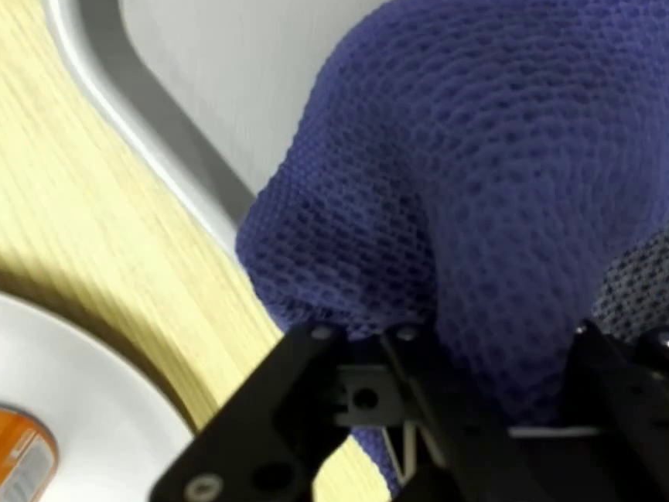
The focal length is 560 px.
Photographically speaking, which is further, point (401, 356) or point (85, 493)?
point (85, 493)

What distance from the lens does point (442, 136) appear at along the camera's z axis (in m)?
0.122

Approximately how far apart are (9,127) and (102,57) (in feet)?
0.185

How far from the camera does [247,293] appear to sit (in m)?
0.264

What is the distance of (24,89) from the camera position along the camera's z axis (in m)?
0.229

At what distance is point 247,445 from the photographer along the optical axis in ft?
0.303

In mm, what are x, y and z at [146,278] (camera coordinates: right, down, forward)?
(-84, 12, 262)

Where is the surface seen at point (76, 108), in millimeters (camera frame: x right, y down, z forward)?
(-101, -56, 232)

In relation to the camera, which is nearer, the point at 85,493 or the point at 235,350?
the point at 235,350

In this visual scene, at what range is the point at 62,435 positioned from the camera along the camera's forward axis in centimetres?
29.6

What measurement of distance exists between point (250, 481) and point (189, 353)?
20.3cm

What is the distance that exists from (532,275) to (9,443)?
25.8 cm

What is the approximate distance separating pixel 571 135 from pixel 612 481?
0.068 meters

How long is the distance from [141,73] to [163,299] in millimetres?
101

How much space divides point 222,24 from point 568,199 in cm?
15.3

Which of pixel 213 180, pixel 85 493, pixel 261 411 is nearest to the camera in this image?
pixel 261 411

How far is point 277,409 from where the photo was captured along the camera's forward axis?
0.102 metres

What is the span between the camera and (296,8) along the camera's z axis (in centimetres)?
21.0

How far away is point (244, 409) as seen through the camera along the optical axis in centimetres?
10.2

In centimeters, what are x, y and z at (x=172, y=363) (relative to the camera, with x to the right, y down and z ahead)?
(-7.8, 5.4, 28.1)

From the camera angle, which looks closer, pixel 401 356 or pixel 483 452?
pixel 483 452

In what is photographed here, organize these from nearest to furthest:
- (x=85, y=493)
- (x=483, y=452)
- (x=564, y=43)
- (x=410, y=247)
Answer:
(x=483, y=452)
(x=564, y=43)
(x=410, y=247)
(x=85, y=493)

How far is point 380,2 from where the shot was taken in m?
0.208
